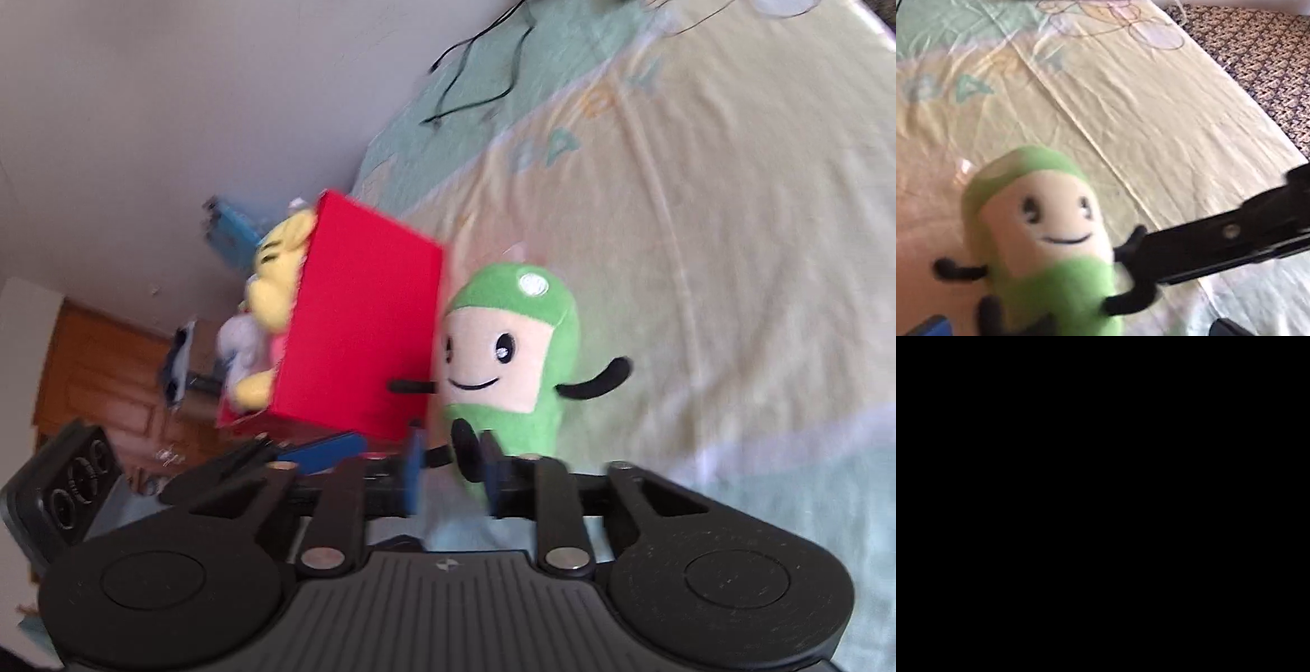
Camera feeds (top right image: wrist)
Input: Tell me the distance from the viewpoint to the green bean-shaped plush located at (1050, 256).
Output: 189 millimetres
Input: Find the depth of the spot at (1299, 113).
Output: 689 millimetres
Input: What's the distance from my viewpoint to the spot at (1164, 16)?
Output: 533 millimetres
Input: depth of the spot at (1201, 161)
Output: 358 millimetres
Input: Give me the range from the camera to the spot at (1057, 261).
Output: 187 millimetres
